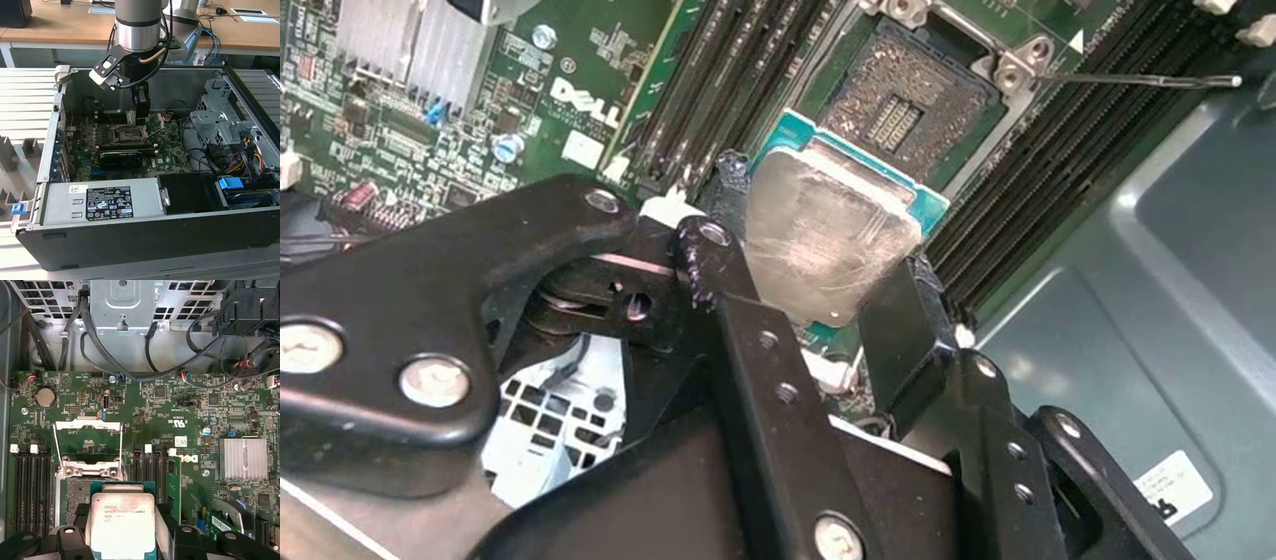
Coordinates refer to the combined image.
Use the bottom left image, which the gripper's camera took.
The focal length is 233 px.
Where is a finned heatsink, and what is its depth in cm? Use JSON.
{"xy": [242, 458], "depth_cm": 23.3}
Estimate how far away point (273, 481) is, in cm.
24.1
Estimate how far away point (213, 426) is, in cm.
24.7
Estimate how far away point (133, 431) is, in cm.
24.8
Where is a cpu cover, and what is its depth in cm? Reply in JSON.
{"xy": [88, 422], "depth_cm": 24.6}
